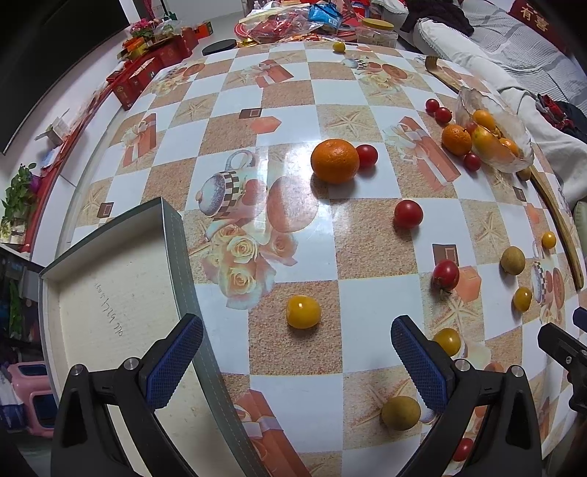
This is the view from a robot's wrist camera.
Should I tell a person facing the camera to turn to their right from the tan longan to find the yellow tomato at [303, 311]?
Options: no | yes
yes

From the camera's viewpoint, would 'go right of the yellow tomato at [303, 311]' be a good hint for finding the tan longan?
Options: yes | no
yes

Viewed upside down, would the yellow tomato at [303, 311] look lower in the photo than the tan longan?
Options: no | yes
yes

